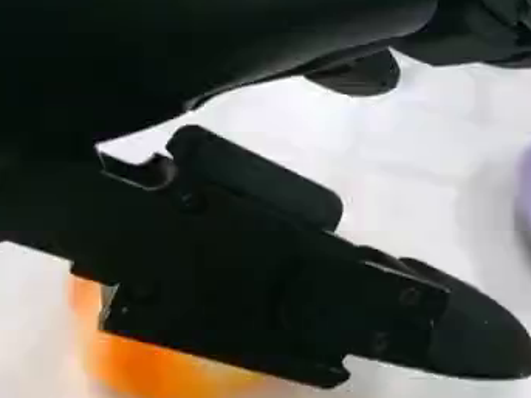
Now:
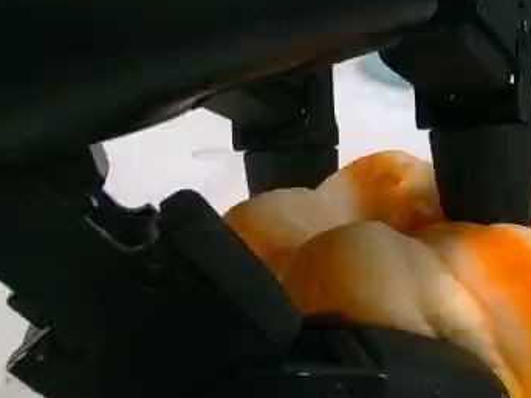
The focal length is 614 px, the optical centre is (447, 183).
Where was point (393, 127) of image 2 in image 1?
[313, 104]
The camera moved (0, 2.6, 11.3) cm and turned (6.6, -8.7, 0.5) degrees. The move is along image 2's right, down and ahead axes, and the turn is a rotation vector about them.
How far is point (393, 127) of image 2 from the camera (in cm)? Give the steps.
Match in image 1: (313, 104)
Lens distortion: small
Corrected for the turn = (313, 104) rotated by (-6.6, 8.7, -0.5) degrees = (409, 177)
Shift in y = 177 - 127 = 50 px
Pixels from centre = 177 - 183 = -6 px
Depth = (focal length * move down - pixels from centre * move ahead) / shift = (614 * 2.6 - (-6) * 11.3) / 50 = (1596.4 - (-67.8)) / 50 = 1664.2 / 50 = 33.3 cm
